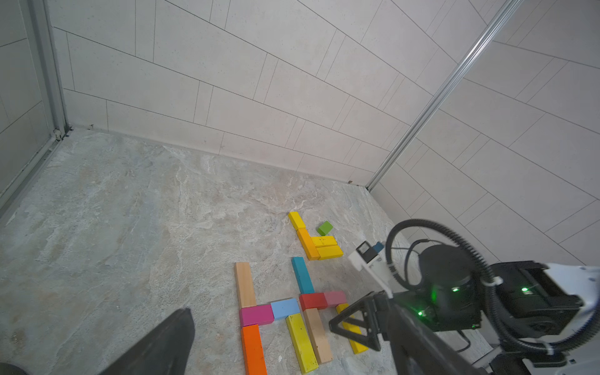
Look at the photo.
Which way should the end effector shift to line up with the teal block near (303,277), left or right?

Right

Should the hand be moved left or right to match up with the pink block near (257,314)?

Left

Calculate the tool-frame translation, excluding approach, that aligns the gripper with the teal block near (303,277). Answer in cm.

2.7cm right / 28.7cm down

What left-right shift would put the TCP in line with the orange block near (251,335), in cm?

6.6cm left

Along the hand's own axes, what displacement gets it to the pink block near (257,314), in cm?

6.1cm left / 25.7cm down / 18.3cm forward

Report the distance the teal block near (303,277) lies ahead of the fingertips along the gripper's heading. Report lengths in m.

0.290m

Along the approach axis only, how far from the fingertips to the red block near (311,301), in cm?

24.4cm

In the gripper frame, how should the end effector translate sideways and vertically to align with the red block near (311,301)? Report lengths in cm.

4.3cm right / 30.2cm down

